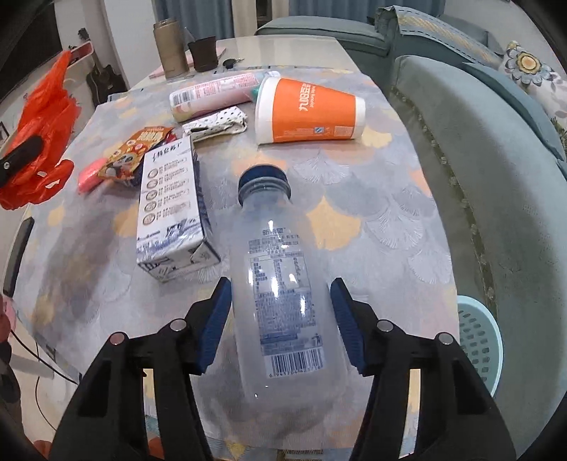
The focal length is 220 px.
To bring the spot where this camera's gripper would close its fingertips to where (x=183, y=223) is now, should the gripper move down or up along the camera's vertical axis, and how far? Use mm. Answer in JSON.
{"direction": "up", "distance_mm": 41}

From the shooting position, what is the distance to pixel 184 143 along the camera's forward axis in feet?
0.60

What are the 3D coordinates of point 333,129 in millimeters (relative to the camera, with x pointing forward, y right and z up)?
(211, 53, 107)

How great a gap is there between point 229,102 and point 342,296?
0.30 metres

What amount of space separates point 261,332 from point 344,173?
0.17 m

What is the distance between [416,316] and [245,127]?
0.27m

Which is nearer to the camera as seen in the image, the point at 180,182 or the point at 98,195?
the point at 180,182

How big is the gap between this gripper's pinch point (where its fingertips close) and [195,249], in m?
0.06

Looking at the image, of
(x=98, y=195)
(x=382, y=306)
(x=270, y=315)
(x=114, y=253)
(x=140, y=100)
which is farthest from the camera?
(x=140, y=100)

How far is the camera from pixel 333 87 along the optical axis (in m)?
0.32

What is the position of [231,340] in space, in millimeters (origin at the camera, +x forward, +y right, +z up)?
(132, -35, -74)

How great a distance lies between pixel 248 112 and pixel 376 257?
249 mm

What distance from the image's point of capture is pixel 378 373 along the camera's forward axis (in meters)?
0.06

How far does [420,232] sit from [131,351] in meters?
0.22

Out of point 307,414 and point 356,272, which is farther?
point 356,272

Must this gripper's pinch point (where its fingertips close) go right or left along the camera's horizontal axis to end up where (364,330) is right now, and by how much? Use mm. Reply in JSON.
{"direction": "right", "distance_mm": 30}

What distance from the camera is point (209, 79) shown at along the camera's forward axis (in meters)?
0.37

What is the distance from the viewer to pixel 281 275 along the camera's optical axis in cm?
10.7

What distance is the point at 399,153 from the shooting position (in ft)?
0.73

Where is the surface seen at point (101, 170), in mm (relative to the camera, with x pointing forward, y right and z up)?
(193, -225, 74)

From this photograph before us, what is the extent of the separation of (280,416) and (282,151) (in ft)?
0.78

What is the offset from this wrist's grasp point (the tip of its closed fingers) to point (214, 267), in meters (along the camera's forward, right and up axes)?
(0.031, -0.053, 0.009)

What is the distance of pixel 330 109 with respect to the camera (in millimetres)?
199

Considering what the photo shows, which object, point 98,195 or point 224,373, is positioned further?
point 98,195

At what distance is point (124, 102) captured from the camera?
379 mm

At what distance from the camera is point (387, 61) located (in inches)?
32.01

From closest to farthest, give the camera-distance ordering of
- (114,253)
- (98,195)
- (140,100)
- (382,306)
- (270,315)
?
(270,315) → (382,306) → (114,253) → (98,195) → (140,100)
